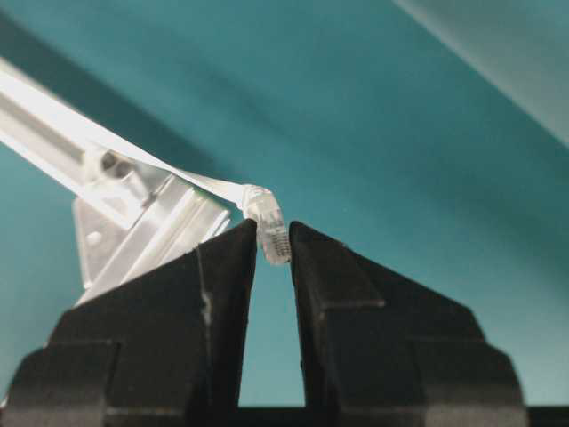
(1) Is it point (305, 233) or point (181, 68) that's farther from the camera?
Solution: point (181, 68)
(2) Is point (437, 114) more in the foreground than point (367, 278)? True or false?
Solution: false
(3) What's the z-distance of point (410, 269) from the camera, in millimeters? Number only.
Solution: 283
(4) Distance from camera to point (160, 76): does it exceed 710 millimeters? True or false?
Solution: false
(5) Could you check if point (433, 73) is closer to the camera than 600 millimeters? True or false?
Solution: true
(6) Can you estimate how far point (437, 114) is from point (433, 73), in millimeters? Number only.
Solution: 22
